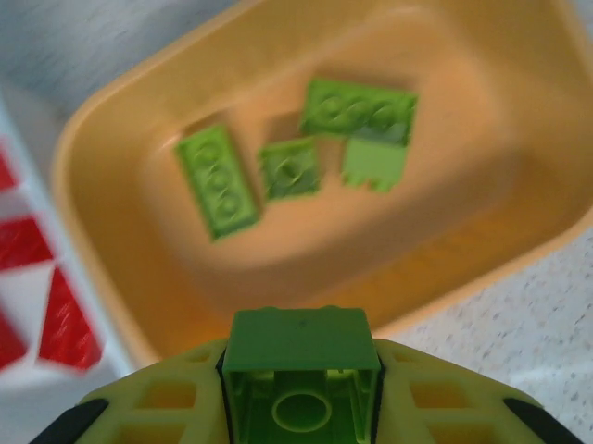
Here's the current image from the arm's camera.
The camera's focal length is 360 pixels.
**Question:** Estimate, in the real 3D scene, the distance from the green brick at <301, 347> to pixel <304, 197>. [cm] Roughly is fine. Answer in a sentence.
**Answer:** As the crow flies, the green brick at <301, 347> to pixel <304, 197> is 16 cm.

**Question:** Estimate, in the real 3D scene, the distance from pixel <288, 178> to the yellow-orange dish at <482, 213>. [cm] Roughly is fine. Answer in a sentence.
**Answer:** As the crow flies, pixel <288, 178> to the yellow-orange dish at <482, 213> is 12 cm.

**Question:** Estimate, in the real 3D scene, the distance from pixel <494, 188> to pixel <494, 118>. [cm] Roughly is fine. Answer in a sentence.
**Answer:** As the crow flies, pixel <494, 188> to pixel <494, 118> is 4 cm.

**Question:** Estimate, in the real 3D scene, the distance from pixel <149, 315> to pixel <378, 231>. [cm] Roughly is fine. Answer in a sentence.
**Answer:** As the crow flies, pixel <149, 315> to pixel <378, 231> is 14 cm.

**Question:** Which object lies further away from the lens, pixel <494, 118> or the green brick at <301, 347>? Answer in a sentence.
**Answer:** Measured from the camera, the farther of pixel <494, 118> and the green brick at <301, 347> is pixel <494, 118>.

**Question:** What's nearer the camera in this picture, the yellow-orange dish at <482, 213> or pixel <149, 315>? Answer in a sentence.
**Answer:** Looking at the yellow-orange dish at <482, 213> and pixel <149, 315>, what sits nearer the lens is pixel <149, 315>.

